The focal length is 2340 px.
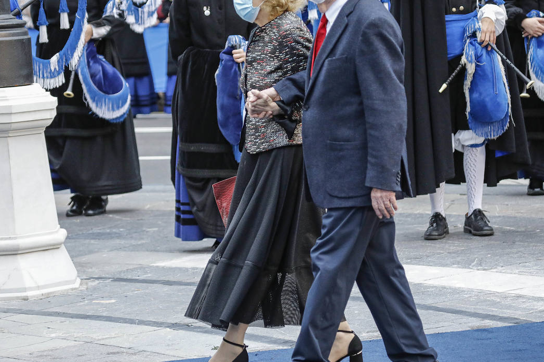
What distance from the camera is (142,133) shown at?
30284 millimetres

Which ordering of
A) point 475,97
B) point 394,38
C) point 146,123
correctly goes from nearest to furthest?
point 394,38
point 475,97
point 146,123

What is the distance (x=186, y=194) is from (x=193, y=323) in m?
3.80

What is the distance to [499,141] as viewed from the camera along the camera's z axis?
52.8 ft

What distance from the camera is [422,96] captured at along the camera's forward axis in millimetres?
15465

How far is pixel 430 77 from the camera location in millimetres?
15519

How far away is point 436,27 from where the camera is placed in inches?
613

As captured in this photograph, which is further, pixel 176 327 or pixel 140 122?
pixel 140 122

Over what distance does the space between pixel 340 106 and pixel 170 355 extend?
214 cm

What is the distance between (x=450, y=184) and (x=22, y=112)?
8483mm

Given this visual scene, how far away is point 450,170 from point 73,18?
417 cm

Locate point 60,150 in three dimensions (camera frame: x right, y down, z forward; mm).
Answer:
(-1710, -246, 18887)

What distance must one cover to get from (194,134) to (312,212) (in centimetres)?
570

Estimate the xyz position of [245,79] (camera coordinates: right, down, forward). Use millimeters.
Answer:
(-117, -447, 10274)

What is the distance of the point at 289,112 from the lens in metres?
9.74

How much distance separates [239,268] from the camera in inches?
381

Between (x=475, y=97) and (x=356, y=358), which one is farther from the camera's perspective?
(x=475, y=97)

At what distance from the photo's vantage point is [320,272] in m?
8.74

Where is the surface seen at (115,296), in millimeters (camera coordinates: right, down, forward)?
(-883, 653, 13147)

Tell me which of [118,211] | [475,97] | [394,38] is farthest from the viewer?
[118,211]

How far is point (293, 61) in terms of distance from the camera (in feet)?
32.8

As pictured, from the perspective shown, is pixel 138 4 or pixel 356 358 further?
pixel 138 4

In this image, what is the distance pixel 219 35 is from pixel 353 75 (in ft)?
21.3
